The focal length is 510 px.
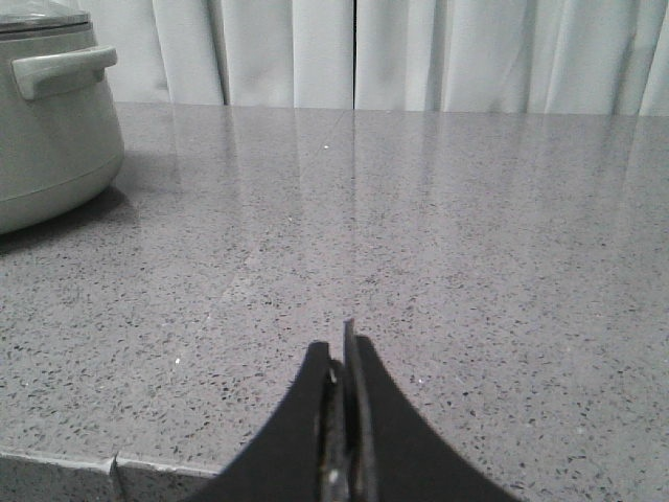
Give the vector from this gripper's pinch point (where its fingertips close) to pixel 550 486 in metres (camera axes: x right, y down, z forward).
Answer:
(0.076, 0.057, 0.070)

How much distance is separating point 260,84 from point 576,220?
0.52m

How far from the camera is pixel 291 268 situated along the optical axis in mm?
332

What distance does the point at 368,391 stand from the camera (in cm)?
8.9

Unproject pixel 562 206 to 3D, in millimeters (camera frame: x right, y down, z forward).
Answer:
(188, -26, 421)

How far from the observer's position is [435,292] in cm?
30.5

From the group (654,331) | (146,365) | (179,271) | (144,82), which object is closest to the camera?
(146,365)

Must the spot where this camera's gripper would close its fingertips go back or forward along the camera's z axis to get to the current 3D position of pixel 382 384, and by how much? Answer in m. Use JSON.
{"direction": "back", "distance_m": 0.025}

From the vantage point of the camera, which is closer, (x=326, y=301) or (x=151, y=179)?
(x=326, y=301)

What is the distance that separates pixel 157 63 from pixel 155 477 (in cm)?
70.8

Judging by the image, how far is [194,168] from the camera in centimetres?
51.7

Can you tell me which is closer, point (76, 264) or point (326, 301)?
point (326, 301)

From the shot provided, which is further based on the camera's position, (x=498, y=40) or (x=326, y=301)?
(x=498, y=40)

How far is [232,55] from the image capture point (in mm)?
753

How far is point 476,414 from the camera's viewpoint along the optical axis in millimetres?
217

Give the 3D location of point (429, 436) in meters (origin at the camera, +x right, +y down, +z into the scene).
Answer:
(0.014, 0.029, 0.076)

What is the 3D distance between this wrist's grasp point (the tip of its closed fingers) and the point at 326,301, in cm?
18.0

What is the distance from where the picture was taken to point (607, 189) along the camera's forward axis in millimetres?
454

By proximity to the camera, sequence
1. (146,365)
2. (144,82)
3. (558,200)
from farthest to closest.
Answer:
(144,82) → (558,200) → (146,365)

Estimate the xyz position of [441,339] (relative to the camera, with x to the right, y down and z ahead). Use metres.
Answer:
(0.057, 0.051, 0.264)

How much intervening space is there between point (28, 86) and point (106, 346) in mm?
182

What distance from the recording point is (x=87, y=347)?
0.26 metres

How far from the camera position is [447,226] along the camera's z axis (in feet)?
1.27

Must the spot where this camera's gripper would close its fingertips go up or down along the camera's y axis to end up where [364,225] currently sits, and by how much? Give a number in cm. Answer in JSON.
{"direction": "up", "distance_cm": 4.2}

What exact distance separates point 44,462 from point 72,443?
1.1 cm

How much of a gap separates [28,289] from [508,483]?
281 millimetres

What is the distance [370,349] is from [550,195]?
388 mm
